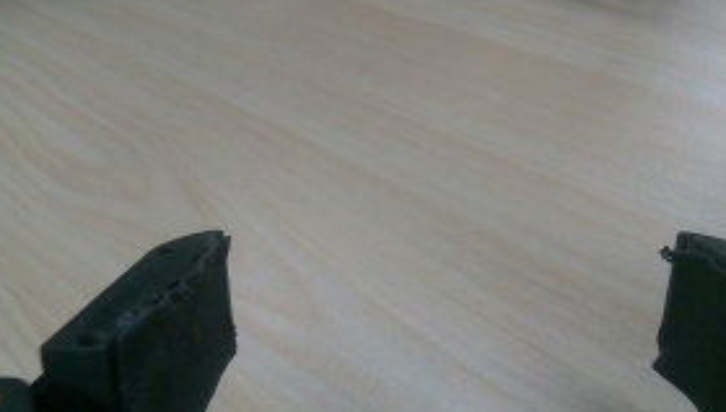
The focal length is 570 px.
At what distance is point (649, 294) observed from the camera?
13.0cm

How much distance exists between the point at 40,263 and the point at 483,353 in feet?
0.420

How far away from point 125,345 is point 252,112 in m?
0.150

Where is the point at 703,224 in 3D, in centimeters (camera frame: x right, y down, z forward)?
(8.9, 0.5, 14.1)

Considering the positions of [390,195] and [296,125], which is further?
[296,125]

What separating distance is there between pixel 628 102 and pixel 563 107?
2.1cm

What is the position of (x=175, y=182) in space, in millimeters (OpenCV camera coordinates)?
(-60, -7, 183)

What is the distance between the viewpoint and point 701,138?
0.535 ft

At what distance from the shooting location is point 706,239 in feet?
0.278

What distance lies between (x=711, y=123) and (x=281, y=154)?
5.31 inches

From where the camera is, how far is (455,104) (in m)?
0.191

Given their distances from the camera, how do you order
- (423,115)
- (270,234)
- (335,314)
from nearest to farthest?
(335,314) < (270,234) < (423,115)

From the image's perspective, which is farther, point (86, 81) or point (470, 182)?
point (86, 81)

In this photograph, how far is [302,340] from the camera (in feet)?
0.443

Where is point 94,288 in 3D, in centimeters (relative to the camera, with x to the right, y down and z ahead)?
(-7.3, 2.3, 15.7)

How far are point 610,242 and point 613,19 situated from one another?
0.115 meters

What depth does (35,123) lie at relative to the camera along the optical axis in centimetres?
22.0

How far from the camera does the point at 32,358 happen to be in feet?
0.470

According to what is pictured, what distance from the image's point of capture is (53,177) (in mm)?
195

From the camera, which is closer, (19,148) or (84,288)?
(84,288)

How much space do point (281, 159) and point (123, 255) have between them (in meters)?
0.055

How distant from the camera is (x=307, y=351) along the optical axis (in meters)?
0.133

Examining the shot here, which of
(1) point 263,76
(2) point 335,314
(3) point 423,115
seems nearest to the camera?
(2) point 335,314
